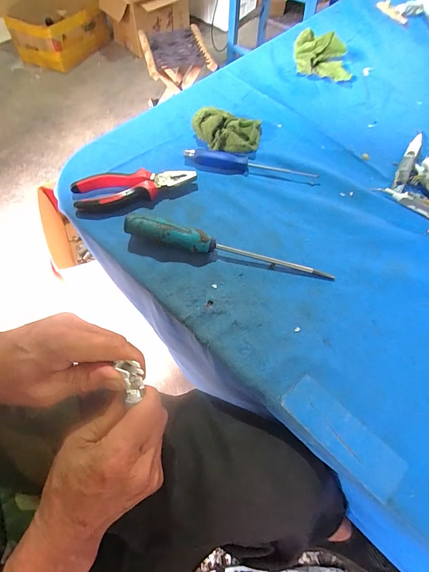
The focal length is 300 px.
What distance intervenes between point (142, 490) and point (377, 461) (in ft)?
0.675

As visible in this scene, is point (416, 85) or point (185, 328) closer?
point (185, 328)

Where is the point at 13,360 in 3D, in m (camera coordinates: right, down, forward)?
(-0.153, 0.057, 0.229)

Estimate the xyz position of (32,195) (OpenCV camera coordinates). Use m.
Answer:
(-0.745, -0.372, 1.235)

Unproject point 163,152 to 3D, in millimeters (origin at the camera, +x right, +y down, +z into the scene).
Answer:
(-75, -198, 446)

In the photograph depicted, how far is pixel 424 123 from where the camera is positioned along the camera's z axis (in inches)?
19.62

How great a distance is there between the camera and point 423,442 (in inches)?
11.03

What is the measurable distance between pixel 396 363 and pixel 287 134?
1.192 feet

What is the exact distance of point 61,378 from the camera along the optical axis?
0.798 feet

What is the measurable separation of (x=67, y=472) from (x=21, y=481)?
3.17 inches

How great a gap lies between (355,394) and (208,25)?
230.3cm

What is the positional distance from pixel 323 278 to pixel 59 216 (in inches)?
41.12

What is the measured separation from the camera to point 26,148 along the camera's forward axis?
1375mm

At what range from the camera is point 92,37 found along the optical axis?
1683 mm

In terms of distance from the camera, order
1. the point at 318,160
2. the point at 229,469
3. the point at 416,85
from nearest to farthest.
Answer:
1. the point at 229,469
2. the point at 318,160
3. the point at 416,85

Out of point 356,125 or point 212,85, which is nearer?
point 356,125

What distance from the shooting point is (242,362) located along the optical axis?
0.309 m

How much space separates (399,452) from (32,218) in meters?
1.398

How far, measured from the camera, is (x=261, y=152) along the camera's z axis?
45.7cm

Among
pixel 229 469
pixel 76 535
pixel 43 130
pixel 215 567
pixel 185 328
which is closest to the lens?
pixel 76 535

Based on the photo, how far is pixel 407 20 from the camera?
26.56 inches

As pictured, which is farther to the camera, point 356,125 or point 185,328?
point 356,125

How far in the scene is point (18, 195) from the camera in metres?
1.248
